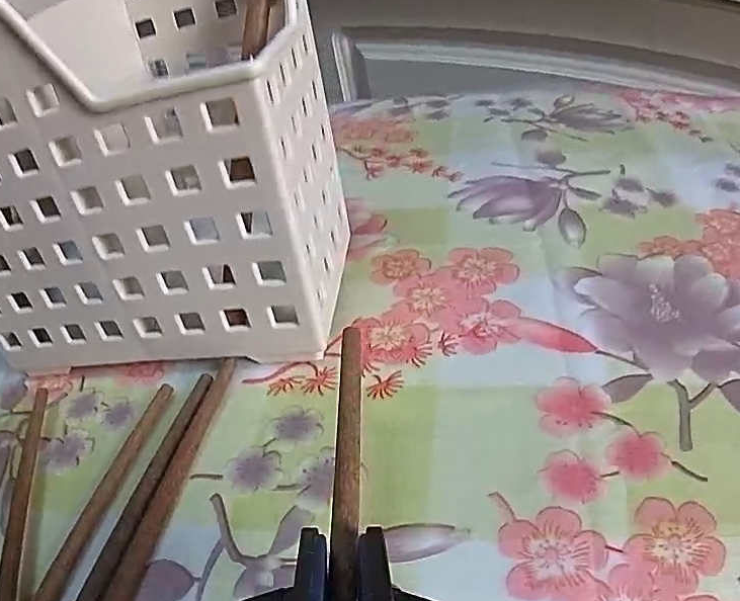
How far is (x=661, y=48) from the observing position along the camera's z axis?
1.634ft

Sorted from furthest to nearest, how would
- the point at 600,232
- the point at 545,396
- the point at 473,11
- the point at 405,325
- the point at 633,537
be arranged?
the point at 473,11
the point at 600,232
the point at 405,325
the point at 545,396
the point at 633,537

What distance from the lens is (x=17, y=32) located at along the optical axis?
0.456 ft

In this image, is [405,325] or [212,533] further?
[405,325]

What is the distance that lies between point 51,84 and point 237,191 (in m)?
0.064

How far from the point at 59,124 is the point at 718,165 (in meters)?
0.311

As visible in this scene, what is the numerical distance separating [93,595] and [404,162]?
0.262 meters

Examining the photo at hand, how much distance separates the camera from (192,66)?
225 mm

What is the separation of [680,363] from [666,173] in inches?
5.68

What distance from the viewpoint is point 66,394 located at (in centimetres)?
22.7

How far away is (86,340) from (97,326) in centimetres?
1.0

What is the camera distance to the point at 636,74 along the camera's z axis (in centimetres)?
53.3

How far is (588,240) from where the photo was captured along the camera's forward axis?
0.256 meters

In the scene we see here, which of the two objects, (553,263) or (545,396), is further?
(553,263)

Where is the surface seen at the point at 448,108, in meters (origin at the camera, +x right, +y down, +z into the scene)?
(0.051, -0.125, 0.390)

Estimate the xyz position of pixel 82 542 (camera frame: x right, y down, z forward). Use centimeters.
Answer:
(-8.9, 7.2, 16.7)

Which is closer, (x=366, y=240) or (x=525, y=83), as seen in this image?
(x=366, y=240)

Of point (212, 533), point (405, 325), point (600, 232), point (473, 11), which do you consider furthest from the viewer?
point (473, 11)

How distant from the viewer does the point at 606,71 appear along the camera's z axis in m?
0.548

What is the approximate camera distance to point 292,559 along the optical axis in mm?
158

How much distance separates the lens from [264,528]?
0.166 metres

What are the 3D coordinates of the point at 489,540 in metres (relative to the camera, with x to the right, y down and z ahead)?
(0.032, 0.062, 0.154)

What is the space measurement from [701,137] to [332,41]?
1.616 feet
